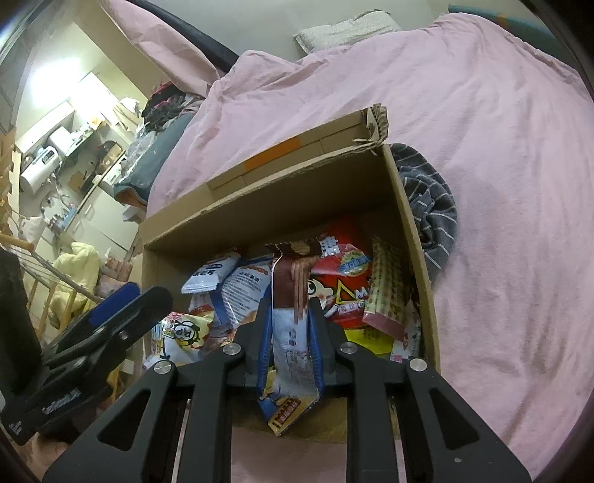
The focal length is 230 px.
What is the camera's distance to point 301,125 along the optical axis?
49.8cm

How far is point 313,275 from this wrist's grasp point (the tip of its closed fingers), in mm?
67

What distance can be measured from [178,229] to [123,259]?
2479 mm

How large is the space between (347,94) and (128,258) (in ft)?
8.327

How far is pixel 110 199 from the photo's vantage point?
201.4cm

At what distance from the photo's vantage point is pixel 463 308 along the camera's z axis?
6.47 inches

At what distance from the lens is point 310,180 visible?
0.536 ft

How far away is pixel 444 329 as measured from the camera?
16.7 cm

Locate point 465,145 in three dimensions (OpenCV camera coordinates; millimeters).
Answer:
(256, -147, 230)

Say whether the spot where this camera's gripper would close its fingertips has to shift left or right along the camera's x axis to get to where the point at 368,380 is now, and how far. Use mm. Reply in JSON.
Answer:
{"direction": "right", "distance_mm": 25}

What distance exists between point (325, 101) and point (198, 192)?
0.434 m

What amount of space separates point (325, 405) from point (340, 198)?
195 mm

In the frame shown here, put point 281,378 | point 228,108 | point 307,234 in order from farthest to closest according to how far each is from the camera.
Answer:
1. point 228,108
2. point 307,234
3. point 281,378

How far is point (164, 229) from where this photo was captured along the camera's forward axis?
28.2 centimetres

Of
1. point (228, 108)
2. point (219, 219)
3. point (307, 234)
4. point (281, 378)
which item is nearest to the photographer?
point (281, 378)

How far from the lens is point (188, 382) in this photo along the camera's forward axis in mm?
66

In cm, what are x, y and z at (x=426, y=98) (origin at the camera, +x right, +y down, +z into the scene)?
(27.0, -29.0, 31.5)

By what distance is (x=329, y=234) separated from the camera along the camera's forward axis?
0.210m

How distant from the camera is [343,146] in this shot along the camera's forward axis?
0.952ft

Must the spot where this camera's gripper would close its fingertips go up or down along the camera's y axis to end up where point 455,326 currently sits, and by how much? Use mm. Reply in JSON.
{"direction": "down", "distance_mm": 37}

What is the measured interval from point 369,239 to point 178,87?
1.009 m

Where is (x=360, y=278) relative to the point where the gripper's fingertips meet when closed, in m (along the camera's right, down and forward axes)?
(0.059, -0.011, 0.052)

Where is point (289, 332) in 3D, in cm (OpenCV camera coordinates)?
(0.1, 4.4, 11.2)

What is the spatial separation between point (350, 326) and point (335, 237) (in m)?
0.081

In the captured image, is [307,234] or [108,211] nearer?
[307,234]

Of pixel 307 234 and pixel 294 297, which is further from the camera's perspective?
pixel 307 234

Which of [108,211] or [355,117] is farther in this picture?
[108,211]
